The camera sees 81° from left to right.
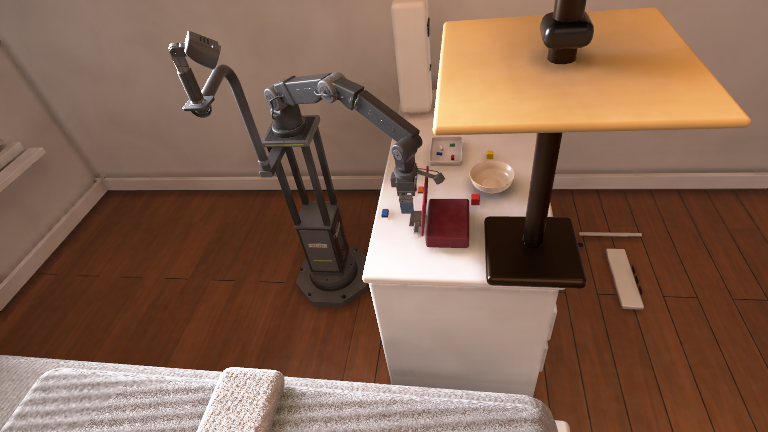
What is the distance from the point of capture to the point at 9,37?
2.408 meters

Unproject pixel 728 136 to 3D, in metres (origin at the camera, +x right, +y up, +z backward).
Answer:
(1.730, 0.399, -2.244)

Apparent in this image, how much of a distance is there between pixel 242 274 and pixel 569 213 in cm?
182.6

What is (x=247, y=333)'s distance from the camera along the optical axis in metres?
2.146

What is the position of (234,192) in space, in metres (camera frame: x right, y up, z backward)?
(-0.995, 0.156, -2.973)

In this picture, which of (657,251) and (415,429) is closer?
(415,429)

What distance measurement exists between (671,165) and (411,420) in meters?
2.132

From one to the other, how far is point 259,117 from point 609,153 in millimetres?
1942

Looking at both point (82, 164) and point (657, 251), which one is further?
point (82, 164)

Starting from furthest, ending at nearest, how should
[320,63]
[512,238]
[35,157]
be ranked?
1. [35,157]
2. [320,63]
3. [512,238]

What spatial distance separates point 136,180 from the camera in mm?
2979

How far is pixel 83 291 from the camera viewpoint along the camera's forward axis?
8.124 ft

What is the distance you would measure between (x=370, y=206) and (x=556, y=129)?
6.593ft

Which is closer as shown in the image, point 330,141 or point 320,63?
point 320,63

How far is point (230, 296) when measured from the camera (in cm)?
232.6

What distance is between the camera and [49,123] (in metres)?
2.718

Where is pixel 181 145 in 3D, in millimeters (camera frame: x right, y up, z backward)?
(-1256, 437, -2772)

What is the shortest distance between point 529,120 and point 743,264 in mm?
2015

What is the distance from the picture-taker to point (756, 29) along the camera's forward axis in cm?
189.4

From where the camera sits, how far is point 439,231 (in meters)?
1.335

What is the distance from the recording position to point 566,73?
851mm

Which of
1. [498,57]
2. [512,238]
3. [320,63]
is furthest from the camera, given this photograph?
[320,63]

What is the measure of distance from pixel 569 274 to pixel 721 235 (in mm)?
1597
